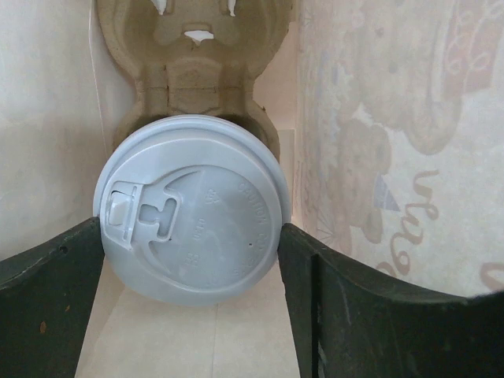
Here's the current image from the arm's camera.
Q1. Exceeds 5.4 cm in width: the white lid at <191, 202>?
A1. Yes

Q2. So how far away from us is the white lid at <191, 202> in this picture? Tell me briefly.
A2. The white lid at <191, 202> sits 13.8 cm from the camera.

